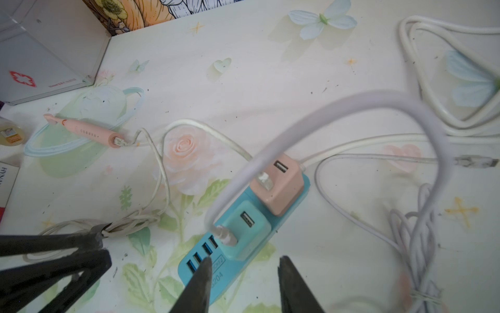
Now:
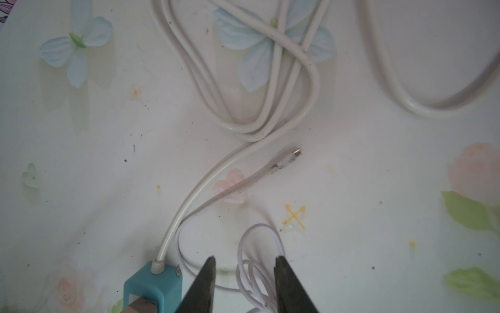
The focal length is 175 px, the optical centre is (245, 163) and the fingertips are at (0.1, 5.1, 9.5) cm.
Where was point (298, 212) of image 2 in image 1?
[467, 210]
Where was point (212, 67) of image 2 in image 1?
[429, 78]
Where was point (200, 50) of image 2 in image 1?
[423, 64]
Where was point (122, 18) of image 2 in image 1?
[367, 23]
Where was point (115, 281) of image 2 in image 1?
[234, 163]
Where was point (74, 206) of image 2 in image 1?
[241, 97]
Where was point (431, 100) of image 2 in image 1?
out of view
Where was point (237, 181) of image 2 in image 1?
[411, 155]
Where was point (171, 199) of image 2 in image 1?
[335, 134]
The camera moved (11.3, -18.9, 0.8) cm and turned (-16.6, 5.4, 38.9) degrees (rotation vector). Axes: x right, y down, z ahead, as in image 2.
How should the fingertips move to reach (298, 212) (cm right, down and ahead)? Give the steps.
Match in image 1: (467, 210)
Lens distortion: small
Without the rotation = (467, 210) rotated by (16.6, -5.4, -38.9) degrees = (410, 20)
Disparity in y = 20 - 212 = -192 px
Pixels from centre = 20 - 163 = -143 px
Depth = (focal length × move down - pixels from centre × move ahead) / disparity = (175 × (-18.9) - (-143) × 0.8) / (-192) = (-3307.5 - (-114.4)) / (-192) = -3193.1 / (-192) = 16.6 cm
Right of the camera ≈ 5.0 cm
Down from the camera ≈ 4.4 cm
Offset = (right, down, depth) - fingertips = (5.0, 4.4, 16.6) - (0.1, 5.1, 9.5) = (4.9, -0.7, 7.1) cm
Would the fingertips close on that exact spot? no
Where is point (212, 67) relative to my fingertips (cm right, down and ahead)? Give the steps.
Match in image 1: (429, 78)
Lens distortion: small
Without the rotation = (429, 78) rotated by (16.6, -5.4, -38.9) degrees = (319, -110)
Disparity in y = -110 - 67 = -177 px
Pixels from centre = -110 - 163 = -273 px
Depth = (focal length × move down - pixels from centre × move ahead) / disparity = (175 × (-18.9) - (-273) × 0.8) / (-177) = (-3307.5 - (-218.4)) / (-177) = -3089.1 / (-177) = 17.5 cm
Right of the camera ≈ -3.3 cm
Down from the camera ≈ -8.9 cm
Offset = (right, down, depth) - fingertips = (-3.3, -8.9, 17.5) - (0.1, 5.1, 9.5) = (-3.4, -14.0, 8.0) cm
Would the fingertips close on that exact spot? no
